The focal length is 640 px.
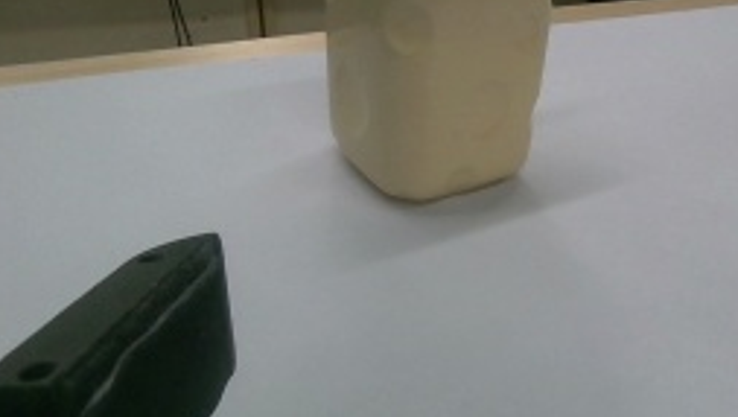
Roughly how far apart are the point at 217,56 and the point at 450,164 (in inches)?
11.29

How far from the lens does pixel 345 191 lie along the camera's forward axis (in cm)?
30.2

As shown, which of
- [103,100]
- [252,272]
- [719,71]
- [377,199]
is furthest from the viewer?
[719,71]

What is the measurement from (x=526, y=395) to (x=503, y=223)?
0.098 metres

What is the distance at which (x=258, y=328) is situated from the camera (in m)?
0.228

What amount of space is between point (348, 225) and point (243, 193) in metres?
0.055

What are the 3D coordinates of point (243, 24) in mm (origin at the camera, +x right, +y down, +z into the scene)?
(-283, -424, 1515)

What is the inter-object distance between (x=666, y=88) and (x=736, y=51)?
123 mm

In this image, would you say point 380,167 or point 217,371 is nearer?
point 217,371

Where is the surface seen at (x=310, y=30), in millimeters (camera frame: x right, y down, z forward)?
(-138, -439, 1600)

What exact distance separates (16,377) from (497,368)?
0.172 m

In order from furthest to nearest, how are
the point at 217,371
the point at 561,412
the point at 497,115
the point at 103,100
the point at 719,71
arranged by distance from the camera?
1. the point at 719,71
2. the point at 103,100
3. the point at 497,115
4. the point at 561,412
5. the point at 217,371

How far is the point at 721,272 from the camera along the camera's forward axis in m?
0.248

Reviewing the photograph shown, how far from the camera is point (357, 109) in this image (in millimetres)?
283

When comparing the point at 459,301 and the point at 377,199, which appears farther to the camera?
the point at 377,199

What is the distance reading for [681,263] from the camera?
0.254 m

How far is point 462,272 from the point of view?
0.251 metres

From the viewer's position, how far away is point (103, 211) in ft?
0.952

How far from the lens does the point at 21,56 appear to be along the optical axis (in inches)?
53.58

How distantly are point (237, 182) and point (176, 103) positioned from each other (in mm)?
97

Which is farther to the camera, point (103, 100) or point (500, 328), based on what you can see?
point (103, 100)

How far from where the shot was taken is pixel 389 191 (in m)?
0.284

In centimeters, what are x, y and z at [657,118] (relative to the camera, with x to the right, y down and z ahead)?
(17.7, -5.6, 37.1)
